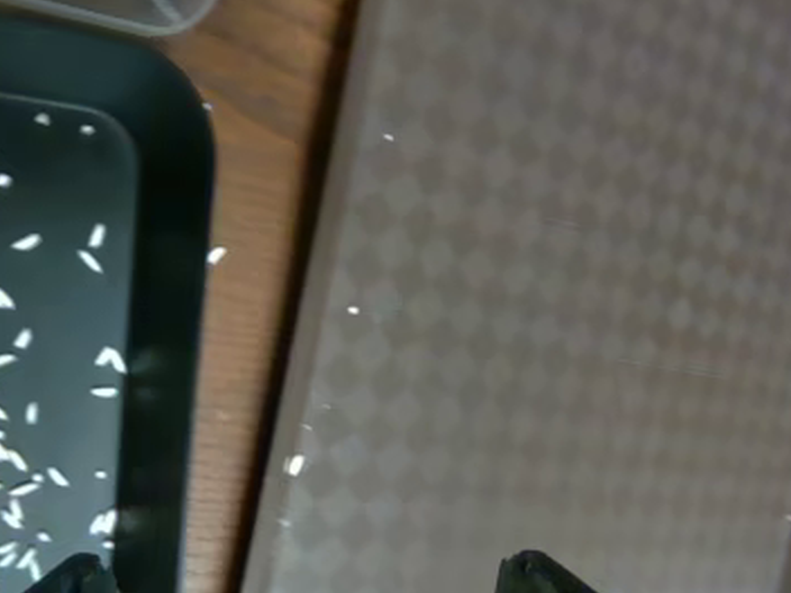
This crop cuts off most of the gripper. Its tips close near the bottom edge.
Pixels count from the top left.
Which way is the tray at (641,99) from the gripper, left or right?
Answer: Right
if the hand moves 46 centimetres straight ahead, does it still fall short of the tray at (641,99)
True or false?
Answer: False
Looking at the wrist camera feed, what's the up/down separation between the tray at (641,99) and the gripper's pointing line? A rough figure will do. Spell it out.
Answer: Three centimetres up
